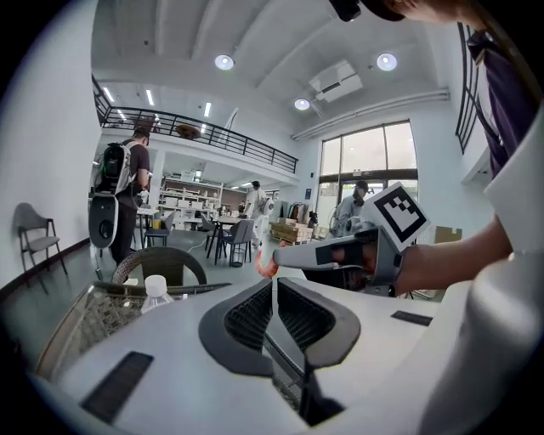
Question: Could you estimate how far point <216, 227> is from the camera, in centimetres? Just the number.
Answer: 199.8

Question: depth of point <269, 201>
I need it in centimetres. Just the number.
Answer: 293.3

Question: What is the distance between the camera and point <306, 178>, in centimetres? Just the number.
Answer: 505.4

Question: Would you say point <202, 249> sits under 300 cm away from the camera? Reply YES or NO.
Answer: YES

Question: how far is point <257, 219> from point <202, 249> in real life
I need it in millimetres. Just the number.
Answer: 1391

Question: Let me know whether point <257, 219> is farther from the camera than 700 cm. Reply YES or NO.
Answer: NO

